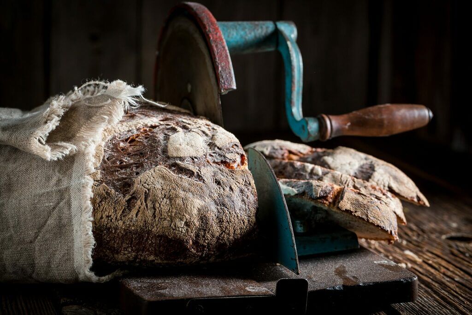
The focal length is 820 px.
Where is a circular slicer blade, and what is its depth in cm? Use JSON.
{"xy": [191, 63], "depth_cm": 78.3}
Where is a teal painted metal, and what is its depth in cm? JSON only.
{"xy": [273, 214], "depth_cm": 66.2}
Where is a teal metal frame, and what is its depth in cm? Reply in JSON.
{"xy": [291, 59], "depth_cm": 82.3}
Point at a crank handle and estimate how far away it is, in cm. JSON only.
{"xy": [375, 121], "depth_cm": 78.2}
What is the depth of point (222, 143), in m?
0.674
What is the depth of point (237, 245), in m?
0.648
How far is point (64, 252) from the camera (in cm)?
62.6
